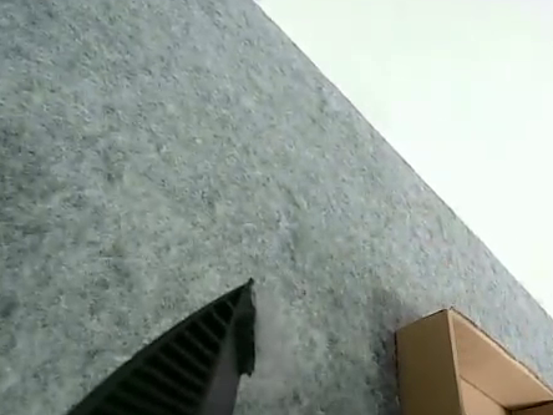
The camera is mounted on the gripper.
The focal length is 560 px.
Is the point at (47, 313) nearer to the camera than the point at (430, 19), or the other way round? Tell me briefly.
The point at (47, 313).
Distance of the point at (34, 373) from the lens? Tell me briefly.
6.9 in or so.
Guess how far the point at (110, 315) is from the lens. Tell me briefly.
The point at (110, 315) sits about 8.1 in away.
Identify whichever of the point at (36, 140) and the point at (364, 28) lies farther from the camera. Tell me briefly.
The farther one is the point at (364, 28).
